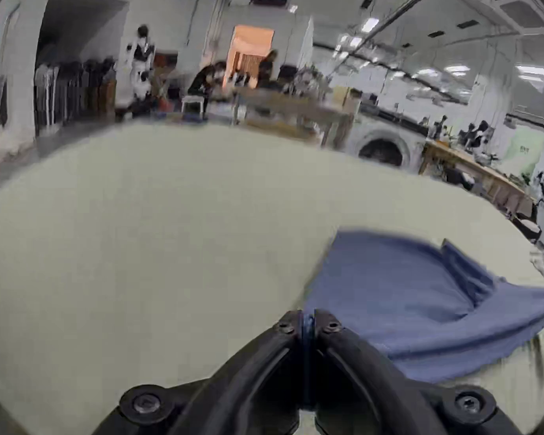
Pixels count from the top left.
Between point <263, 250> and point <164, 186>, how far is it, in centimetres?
~25 cm
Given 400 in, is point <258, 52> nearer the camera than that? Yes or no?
Yes.
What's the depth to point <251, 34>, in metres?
I'd say 4.81 m.
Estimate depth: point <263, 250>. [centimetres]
Roughly 33 cm.
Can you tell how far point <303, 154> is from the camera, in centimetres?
About 82 cm from the camera.
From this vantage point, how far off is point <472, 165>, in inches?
52 in from the camera.
